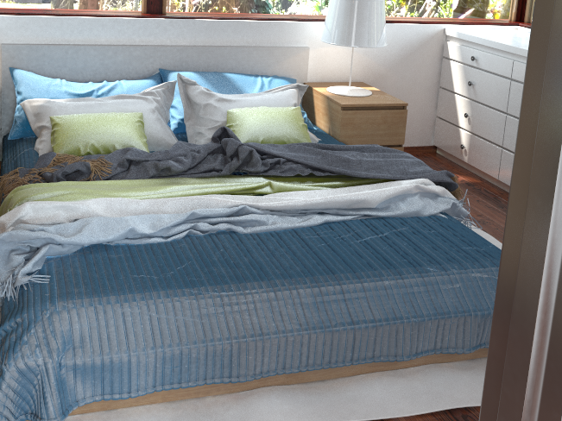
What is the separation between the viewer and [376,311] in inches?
104

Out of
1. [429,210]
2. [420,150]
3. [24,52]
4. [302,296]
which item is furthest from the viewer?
[420,150]

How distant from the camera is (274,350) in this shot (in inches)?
98.8

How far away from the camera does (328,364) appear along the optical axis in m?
2.60

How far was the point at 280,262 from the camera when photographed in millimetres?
2777

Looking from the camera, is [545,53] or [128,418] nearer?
[545,53]

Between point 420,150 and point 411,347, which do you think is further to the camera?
point 420,150

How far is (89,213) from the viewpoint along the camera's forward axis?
287 centimetres

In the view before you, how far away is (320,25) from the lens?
4731mm

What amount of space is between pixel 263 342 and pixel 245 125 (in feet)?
5.56

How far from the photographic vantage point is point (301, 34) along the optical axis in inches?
185

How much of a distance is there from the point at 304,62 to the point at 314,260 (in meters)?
2.22

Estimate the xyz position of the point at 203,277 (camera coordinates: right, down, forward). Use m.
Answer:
(-0.26, 0.22, 2.62)

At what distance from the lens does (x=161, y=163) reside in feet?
10.9

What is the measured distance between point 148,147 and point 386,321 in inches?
69.4

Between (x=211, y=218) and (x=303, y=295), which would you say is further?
(x=211, y=218)

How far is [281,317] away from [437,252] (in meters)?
0.75

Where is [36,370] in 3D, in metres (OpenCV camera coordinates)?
(-0.70, 0.45, 2.25)

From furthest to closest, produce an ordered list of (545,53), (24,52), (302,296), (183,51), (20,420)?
1. (183,51)
2. (24,52)
3. (302,296)
4. (20,420)
5. (545,53)

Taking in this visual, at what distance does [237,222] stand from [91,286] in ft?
2.35

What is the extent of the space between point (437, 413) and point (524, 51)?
99.0 inches

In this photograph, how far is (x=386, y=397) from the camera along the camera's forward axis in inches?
102

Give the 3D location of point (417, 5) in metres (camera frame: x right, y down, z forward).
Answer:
(0.94, -1.40, 5.07)
